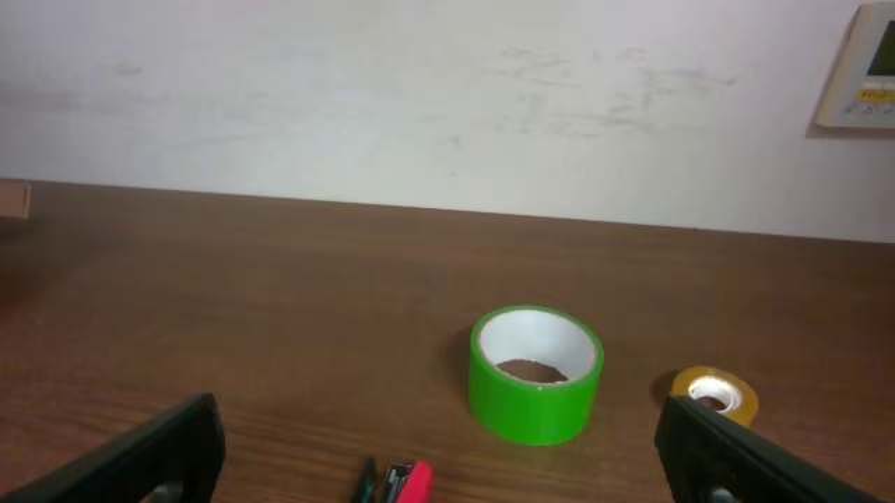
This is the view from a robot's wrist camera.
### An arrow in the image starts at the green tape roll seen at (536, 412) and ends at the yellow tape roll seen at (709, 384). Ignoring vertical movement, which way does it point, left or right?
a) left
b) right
b)

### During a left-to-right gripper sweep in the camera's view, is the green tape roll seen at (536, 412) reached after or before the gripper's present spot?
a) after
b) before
a)

